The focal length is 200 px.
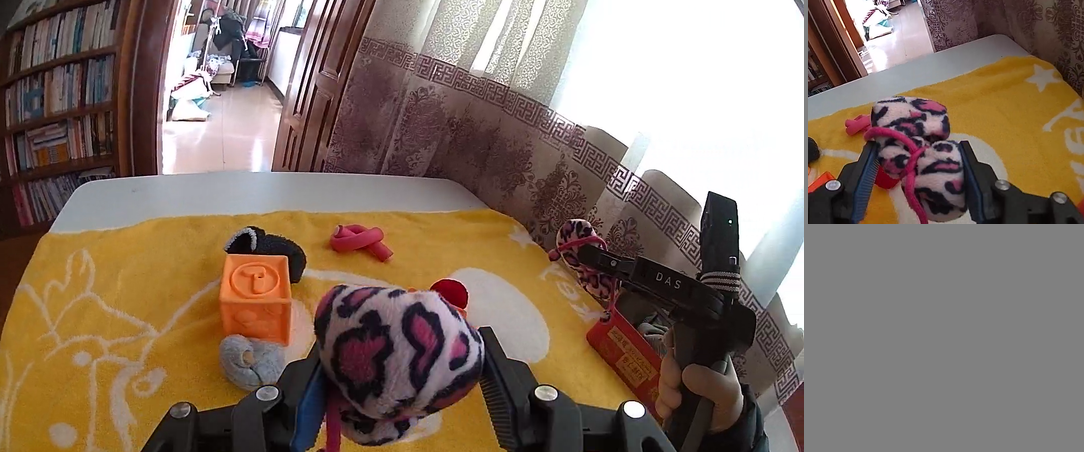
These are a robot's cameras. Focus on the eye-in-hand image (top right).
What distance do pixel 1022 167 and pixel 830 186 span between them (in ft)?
0.687

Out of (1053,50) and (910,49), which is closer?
(1053,50)

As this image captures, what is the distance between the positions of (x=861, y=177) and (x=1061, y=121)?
0.262 meters

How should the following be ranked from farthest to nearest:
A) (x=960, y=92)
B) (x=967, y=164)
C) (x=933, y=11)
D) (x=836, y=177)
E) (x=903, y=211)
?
(x=933, y=11), (x=960, y=92), (x=836, y=177), (x=903, y=211), (x=967, y=164)

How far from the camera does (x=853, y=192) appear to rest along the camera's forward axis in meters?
0.070

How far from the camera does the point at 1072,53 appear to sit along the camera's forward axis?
0.341 metres

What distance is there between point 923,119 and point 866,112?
0.307 meters

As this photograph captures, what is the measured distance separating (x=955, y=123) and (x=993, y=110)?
0.061 meters

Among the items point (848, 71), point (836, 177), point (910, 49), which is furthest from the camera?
point (910, 49)

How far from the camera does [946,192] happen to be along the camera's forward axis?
0.089m

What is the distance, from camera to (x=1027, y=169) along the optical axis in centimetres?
22.0

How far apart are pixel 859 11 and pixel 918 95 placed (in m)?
3.296

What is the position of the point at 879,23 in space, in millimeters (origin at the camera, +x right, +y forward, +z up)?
(-1035, 2881, 1404)

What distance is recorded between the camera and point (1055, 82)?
11.96 inches

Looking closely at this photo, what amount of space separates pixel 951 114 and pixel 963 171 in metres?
0.225

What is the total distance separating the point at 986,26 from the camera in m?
0.527

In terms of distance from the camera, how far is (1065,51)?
348mm

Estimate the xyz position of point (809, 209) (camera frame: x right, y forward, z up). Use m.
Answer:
(-0.047, 0.055, -0.037)

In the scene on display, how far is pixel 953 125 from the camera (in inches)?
11.89

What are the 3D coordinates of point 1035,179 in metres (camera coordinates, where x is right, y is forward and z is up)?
(0.103, 0.206, -0.077)

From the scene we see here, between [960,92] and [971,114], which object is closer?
[971,114]

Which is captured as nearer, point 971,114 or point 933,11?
point 971,114

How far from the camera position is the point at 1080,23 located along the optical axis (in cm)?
28.7
